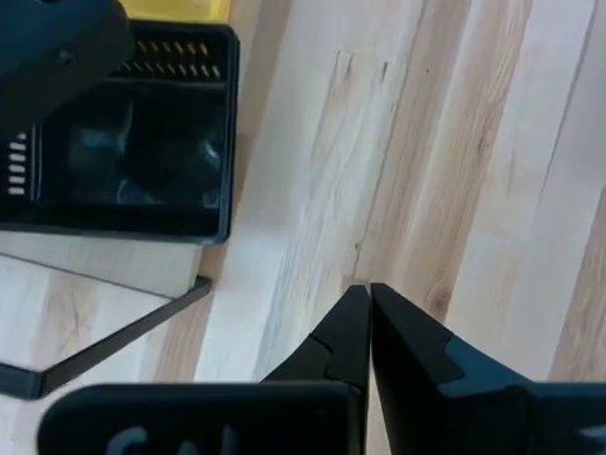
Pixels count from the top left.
**Question:** Less than 20 inches from the camera: is that where the point at x=246, y=253 is?
**Answer:** yes

**Question:** Please report the distance between the lens and the point at x=389, y=283. I need it in inches. A rough figure will do.
**Answer:** about 12 inches

**Question:** Please give distance of the point at x=389, y=283 from the point at x=145, y=156. I need it in inches. A rough figure will do.
**Answer:** about 8 inches

